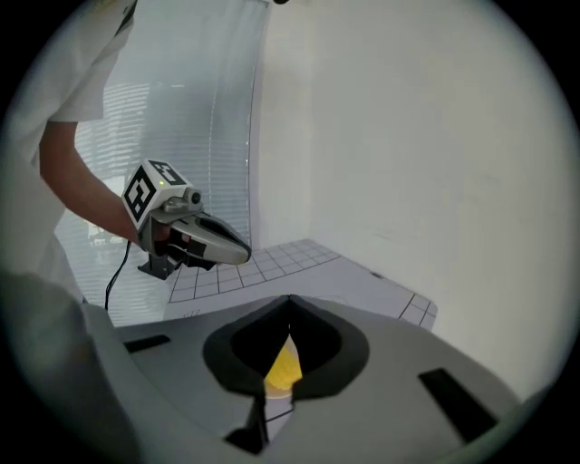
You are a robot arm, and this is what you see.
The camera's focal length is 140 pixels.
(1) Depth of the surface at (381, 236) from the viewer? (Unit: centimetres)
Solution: Approximately 37.7 cm
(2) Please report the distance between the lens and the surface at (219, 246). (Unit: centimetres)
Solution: Approximately 14.1 cm
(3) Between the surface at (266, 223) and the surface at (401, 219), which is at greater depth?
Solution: The surface at (266, 223)
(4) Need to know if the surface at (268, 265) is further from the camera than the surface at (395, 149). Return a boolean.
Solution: True
